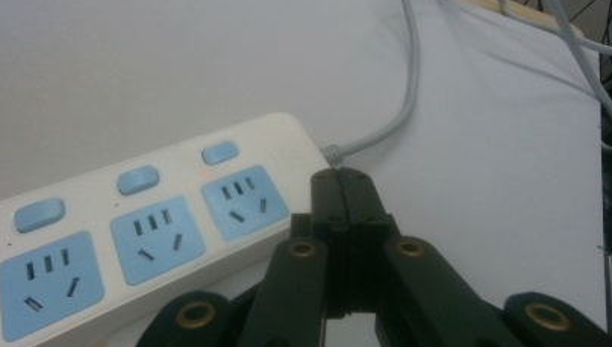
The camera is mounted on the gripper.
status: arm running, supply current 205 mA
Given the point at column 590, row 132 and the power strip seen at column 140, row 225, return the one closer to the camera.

power strip seen at column 140, row 225

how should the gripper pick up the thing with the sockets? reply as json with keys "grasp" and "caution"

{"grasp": "close the jaws across the narrow sides of the body", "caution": "don't pull on the cord or poke anything into the slots"}

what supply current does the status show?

205 mA

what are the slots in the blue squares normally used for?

plugging in electrical devices

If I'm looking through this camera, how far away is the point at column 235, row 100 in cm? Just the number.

23.9

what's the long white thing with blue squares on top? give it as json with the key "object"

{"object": "power strip"}

